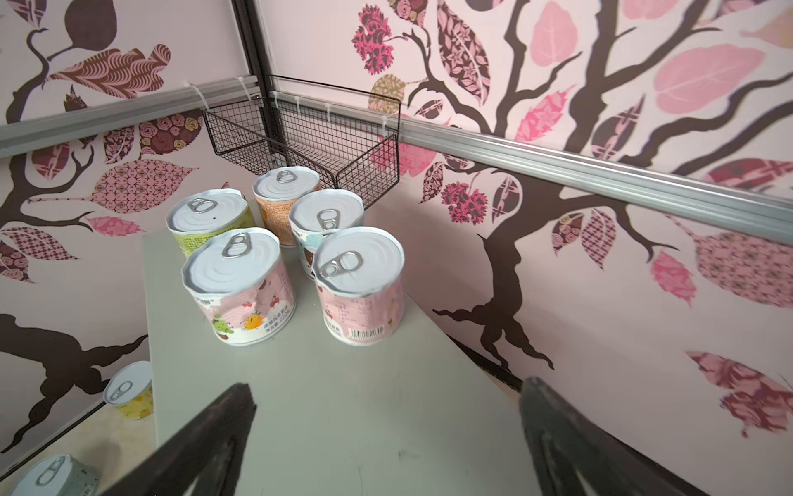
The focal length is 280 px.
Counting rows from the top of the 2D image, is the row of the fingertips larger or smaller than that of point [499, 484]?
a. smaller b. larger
a. smaller
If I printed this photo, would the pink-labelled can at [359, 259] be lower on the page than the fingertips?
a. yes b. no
b. no
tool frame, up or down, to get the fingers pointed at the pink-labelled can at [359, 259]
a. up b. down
b. down
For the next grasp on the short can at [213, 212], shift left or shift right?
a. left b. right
a. left
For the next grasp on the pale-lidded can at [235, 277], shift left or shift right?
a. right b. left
b. left
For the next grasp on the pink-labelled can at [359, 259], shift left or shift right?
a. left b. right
a. left
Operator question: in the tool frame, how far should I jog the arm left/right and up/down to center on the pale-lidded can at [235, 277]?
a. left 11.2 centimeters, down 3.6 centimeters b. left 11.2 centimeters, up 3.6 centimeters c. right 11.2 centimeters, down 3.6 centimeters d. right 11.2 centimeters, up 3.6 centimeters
a. left 11.2 centimeters, down 3.6 centimeters
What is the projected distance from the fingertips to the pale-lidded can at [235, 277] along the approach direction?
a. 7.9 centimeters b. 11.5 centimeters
b. 11.5 centimeters
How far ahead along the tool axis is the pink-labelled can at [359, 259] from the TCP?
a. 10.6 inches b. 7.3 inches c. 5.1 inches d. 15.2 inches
c. 5.1 inches
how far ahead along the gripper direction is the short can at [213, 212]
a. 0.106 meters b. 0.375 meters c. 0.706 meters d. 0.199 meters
d. 0.199 meters
